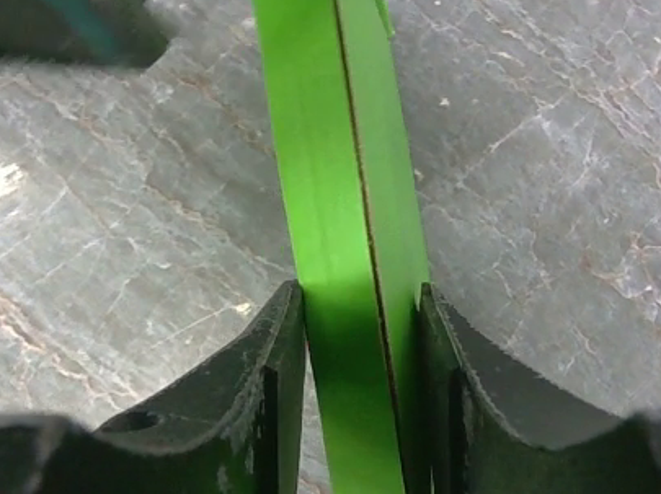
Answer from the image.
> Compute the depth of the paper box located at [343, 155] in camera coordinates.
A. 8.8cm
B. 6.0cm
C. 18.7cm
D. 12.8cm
D.
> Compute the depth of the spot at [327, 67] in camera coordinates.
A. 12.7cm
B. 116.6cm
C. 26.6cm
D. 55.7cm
A.
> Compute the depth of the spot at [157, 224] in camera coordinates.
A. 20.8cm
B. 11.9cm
A.
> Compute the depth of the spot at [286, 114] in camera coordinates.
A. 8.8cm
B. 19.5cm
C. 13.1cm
C.
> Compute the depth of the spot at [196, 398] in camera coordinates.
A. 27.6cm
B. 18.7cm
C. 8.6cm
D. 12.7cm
C.
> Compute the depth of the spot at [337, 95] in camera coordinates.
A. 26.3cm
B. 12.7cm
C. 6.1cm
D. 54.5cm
B.
